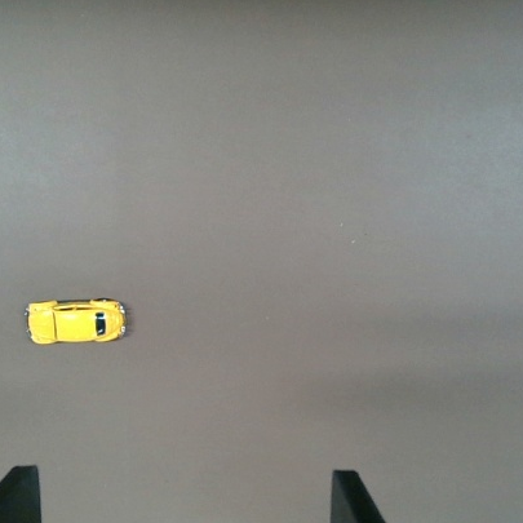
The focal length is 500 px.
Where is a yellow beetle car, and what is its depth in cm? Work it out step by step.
Location: (92, 319)
Edges: (28, 323), (126, 319)
Span in pixels = sqrt((126 - 28)^2 + (323 - 319)^2) = 98 px
True span ≈ 10.7 cm
Distance = focal length * true span / span in pixels = 500 * 10.7 / 98 = 54.6 cm
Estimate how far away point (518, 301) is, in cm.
56.5
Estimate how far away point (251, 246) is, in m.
0.555
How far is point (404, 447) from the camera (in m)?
0.592
